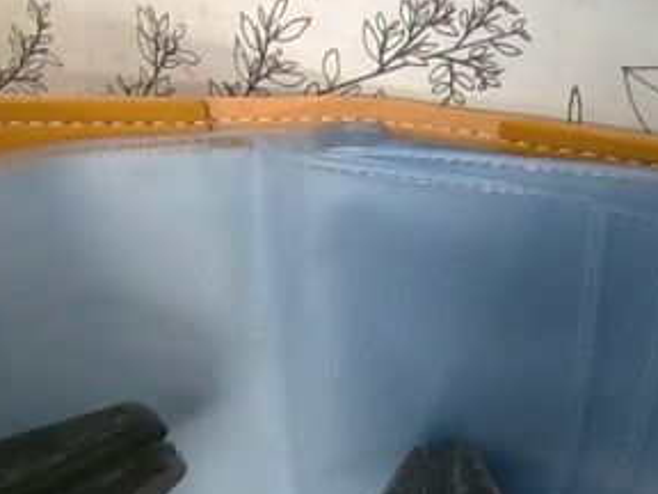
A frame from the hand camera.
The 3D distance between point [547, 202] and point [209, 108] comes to 5.3 centimetres.
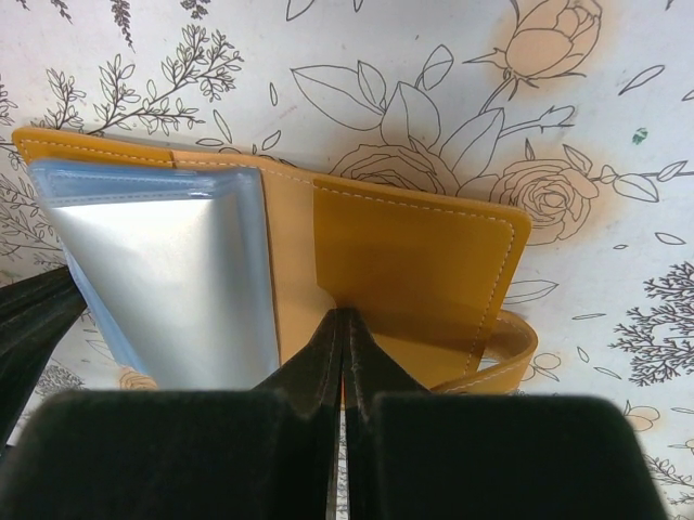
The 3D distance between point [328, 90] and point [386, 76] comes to 1.5 centimetres.
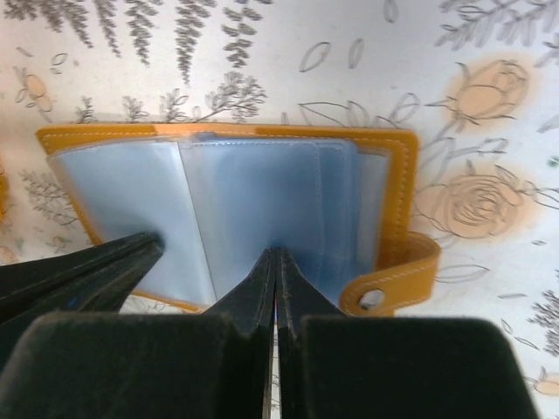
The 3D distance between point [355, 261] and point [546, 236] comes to 6.8 centimetres.
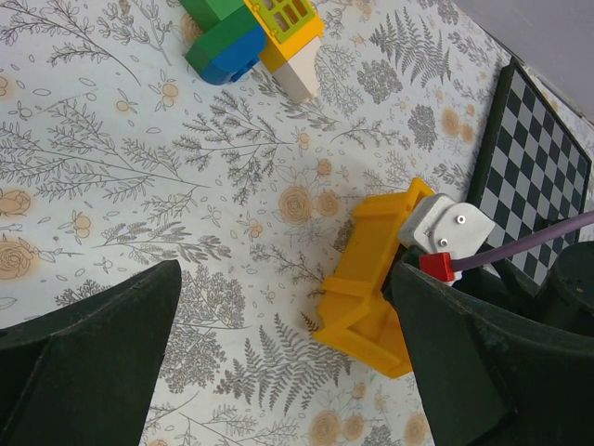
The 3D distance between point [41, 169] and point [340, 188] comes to 27.6 centimetres.
